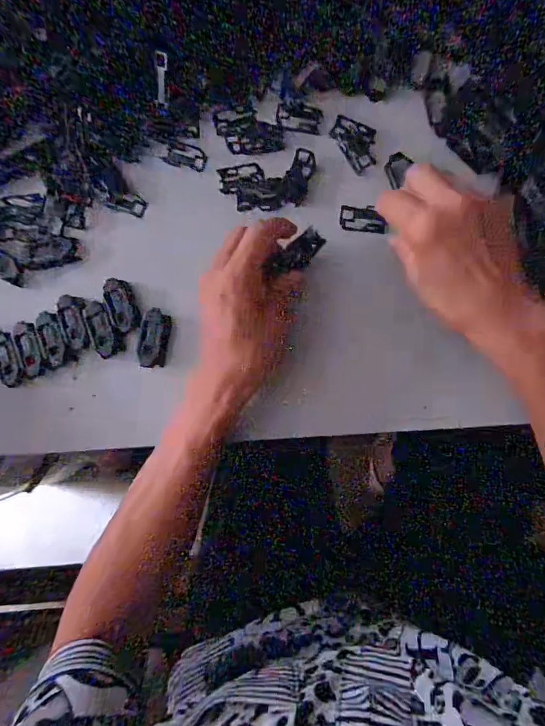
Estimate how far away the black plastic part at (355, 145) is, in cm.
36.4
